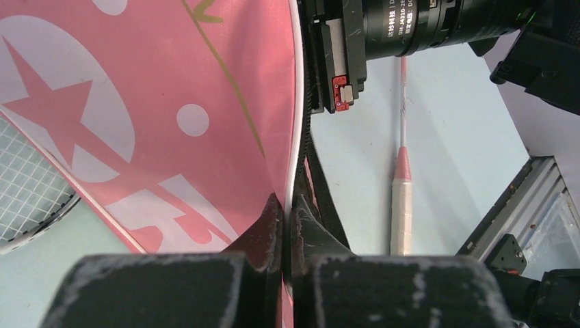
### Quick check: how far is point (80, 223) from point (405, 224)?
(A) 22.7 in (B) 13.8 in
(B)

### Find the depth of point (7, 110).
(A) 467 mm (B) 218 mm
(B)

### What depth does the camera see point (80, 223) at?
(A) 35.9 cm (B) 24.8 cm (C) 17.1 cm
(B)

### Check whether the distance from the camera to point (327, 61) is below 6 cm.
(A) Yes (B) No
(B)

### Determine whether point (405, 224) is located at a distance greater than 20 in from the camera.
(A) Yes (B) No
(B)

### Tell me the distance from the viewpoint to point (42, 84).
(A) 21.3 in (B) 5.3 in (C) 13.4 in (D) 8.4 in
(D)

